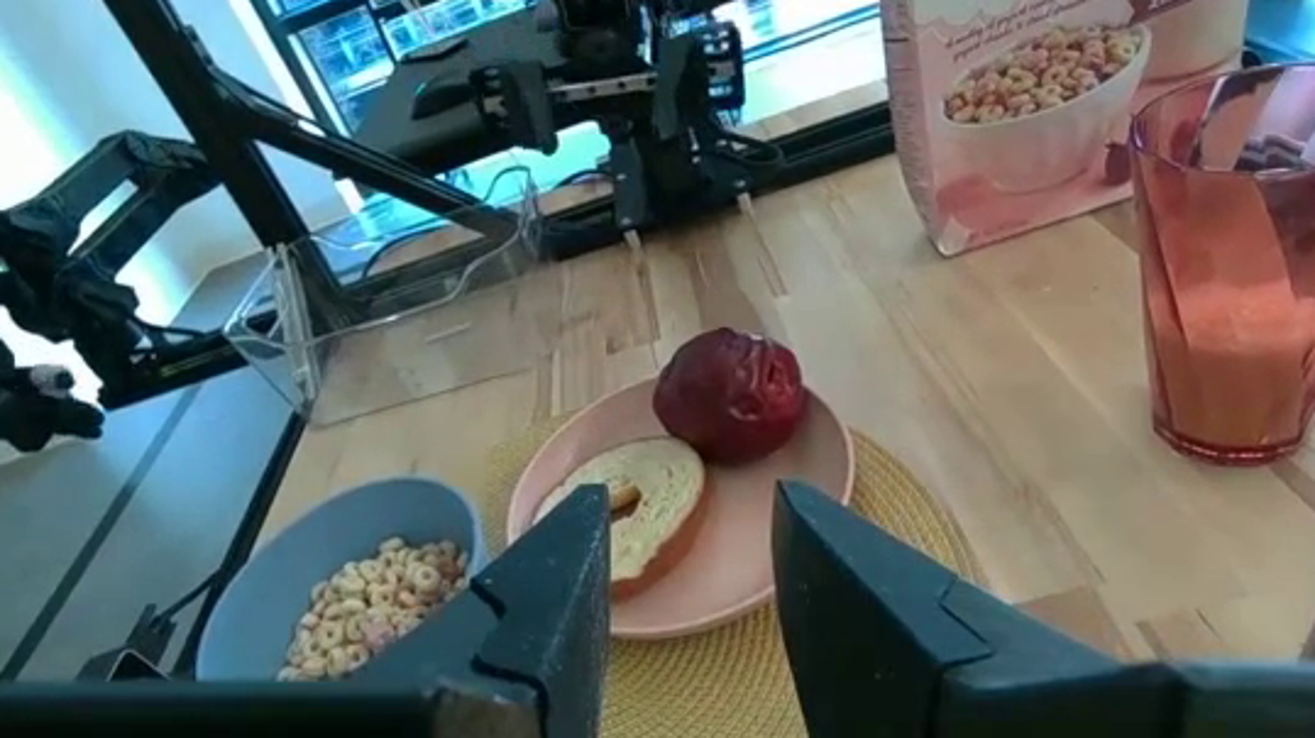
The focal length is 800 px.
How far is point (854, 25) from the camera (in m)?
3.231
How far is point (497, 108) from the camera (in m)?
0.543
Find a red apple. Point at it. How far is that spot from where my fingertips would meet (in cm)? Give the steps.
Where the fingertips would meet: at (694, 516), depth ≈ 10.9 cm
Red apple: at (729, 401), depth ≈ 42.8 cm
Forward = object depth − fingertip depth = 42.8 − 10.9 = 31.9 cm
Right of the fingertips ≈ 5.0 cm
Down from the fingertips ≈ -0.7 cm
Total distance = √(forward² + right² + down²) = √(31.9² + 5.0² + (-0.7)²) = 32.3 cm
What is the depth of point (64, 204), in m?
0.788
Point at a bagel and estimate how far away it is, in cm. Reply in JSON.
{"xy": [653, 475], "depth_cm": 45.0}
